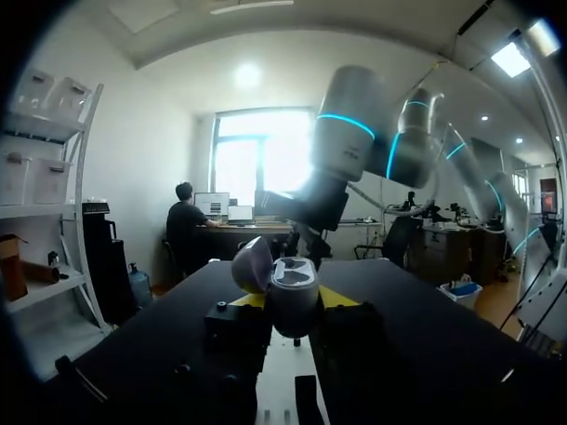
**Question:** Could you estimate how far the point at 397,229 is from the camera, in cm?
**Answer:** 144.3

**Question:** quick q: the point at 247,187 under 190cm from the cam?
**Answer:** No

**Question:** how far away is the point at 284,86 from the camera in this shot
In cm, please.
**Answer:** 227.9

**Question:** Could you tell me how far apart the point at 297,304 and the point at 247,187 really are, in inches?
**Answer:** 117.1

